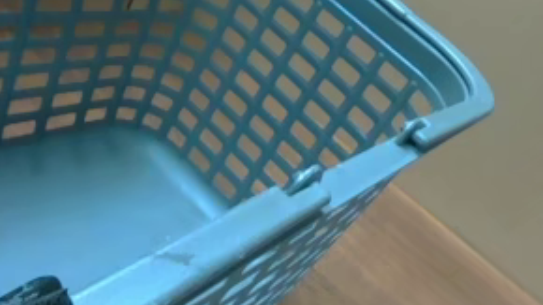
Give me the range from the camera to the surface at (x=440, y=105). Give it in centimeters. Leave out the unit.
42.9
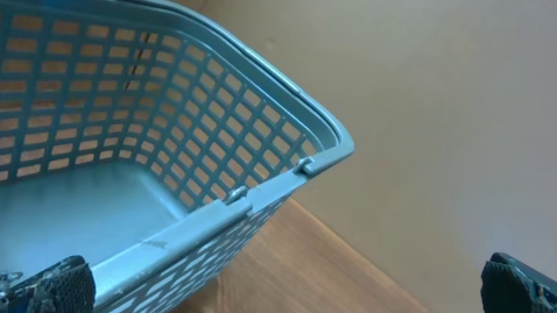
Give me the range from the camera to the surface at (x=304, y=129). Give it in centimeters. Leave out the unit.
46.0
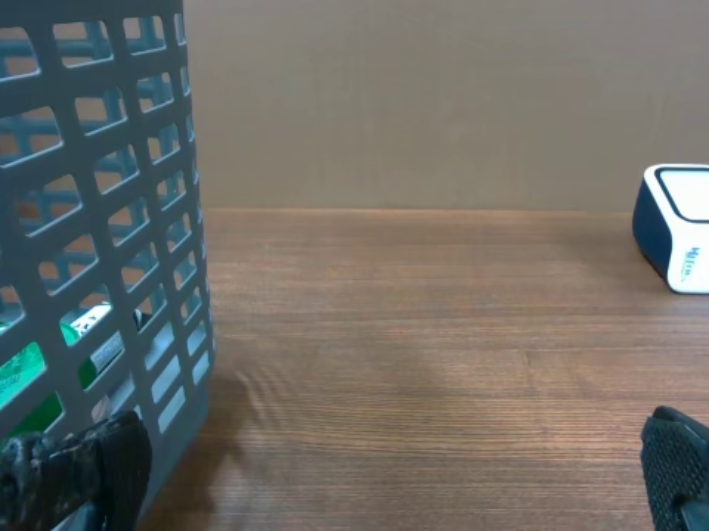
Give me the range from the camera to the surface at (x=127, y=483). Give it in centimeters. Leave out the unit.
8.9
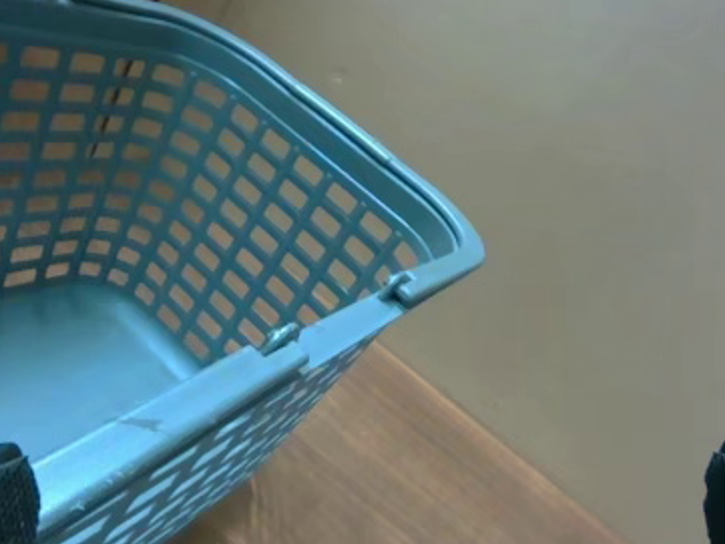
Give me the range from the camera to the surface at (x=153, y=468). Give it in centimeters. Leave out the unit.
16.9
